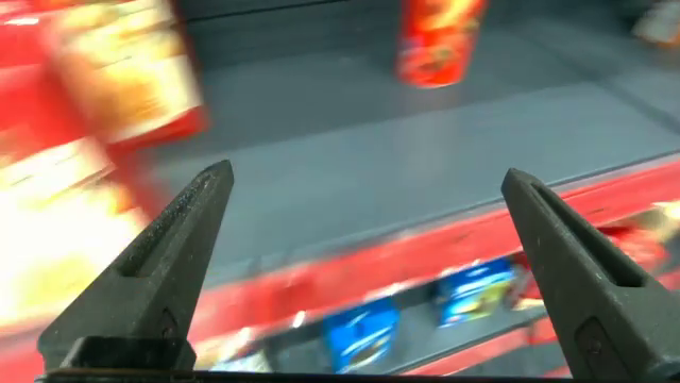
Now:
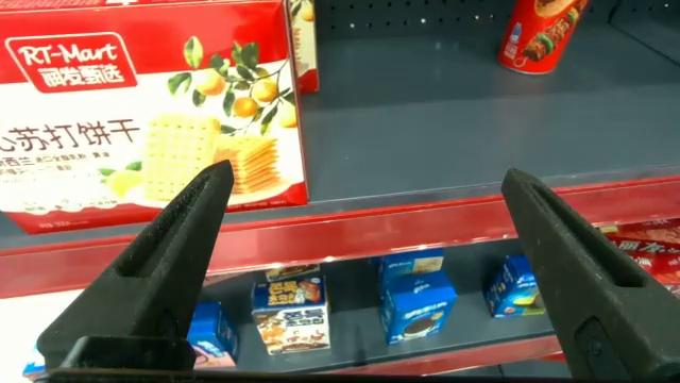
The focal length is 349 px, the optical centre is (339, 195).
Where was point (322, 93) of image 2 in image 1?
[204, 133]
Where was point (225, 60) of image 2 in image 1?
out of view
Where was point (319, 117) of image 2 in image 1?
[197, 166]
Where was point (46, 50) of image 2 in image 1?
out of view
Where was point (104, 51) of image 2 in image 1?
out of view
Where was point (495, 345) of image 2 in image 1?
[444, 357]
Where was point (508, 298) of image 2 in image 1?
[451, 308]
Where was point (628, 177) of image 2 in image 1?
hidden
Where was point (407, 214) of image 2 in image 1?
[298, 280]
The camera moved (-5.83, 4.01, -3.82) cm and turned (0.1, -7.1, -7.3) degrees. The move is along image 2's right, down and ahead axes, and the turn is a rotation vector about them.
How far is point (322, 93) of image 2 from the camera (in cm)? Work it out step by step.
Match in image 1: (204, 133)
Lens distortion: small
With the camera's turn undone = (204, 133) rotated by (-0.1, 7.1, 7.3) degrees = (260, 123)
Disparity in x = 260 - 322 = -62 px
Pixels from centre = 260 - 339 = -79 px
Depth = (focal length · move right - pixels from centre · move ahead) / disparity = (349 · (-5.83) - (-79) · (-3.82)) / (-62) = (-2034.67 - 301.78) / (-62) = -2336.45 / (-62) = 37.7 cm
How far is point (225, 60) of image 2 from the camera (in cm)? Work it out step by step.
Match in image 1: out of view, so can't triangulate
Estimated depth ≈ 17.8 cm
